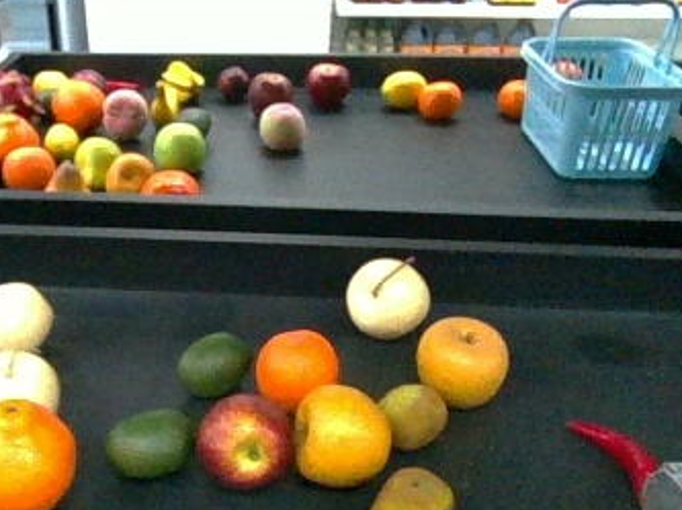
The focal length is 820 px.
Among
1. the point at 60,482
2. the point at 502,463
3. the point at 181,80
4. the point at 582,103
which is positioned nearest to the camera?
the point at 60,482

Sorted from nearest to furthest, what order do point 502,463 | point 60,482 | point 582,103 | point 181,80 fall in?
point 60,482 → point 502,463 → point 582,103 → point 181,80

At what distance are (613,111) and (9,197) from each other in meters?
0.916

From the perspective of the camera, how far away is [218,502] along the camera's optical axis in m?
0.656

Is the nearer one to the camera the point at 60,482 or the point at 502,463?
the point at 60,482

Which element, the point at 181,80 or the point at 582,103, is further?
the point at 181,80

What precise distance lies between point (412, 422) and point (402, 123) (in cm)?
93.6

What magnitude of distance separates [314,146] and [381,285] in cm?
60.6

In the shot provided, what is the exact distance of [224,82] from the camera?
1.690 meters

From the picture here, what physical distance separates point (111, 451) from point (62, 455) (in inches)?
2.17

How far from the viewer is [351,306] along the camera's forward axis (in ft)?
2.961

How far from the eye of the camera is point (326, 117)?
1596mm

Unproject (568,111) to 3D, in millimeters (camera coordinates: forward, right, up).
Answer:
(1339, 345, 219)

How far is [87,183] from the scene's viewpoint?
1.174m

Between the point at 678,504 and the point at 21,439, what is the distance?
578mm

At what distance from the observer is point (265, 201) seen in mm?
1059

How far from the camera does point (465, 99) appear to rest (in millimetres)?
1740

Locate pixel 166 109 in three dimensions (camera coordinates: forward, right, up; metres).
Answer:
(1.469, -0.316, 0.263)

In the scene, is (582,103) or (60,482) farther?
(582,103)

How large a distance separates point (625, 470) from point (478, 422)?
0.427ft

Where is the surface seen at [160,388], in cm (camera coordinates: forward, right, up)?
(78.7, -17.8, -13.2)

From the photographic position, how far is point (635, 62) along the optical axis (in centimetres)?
155.3

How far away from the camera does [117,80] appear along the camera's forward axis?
170.3cm
